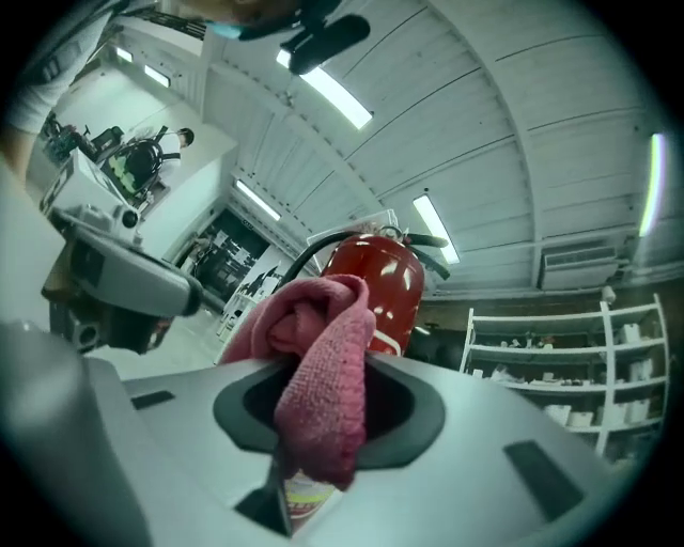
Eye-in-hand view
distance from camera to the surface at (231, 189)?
That's 3846 mm.

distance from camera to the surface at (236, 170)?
That's 3125 mm.

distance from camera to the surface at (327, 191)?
That's 2817 mm.

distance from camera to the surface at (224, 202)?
That's 4253 mm.

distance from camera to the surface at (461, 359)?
That's 1988 mm.

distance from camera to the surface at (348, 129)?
That's 1716 mm.

